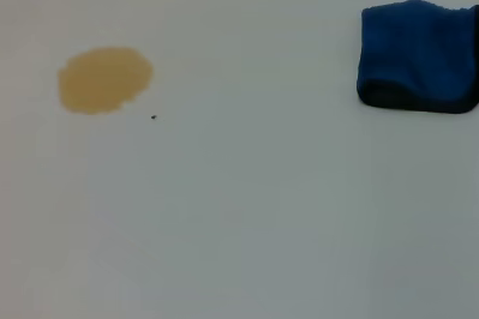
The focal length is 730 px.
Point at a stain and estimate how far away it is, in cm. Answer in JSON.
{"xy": [103, 78], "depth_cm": 62.0}
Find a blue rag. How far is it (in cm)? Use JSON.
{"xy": [426, 50], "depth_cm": 61.5}
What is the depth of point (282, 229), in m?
0.545
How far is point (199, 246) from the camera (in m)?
0.539
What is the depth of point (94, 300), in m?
0.518
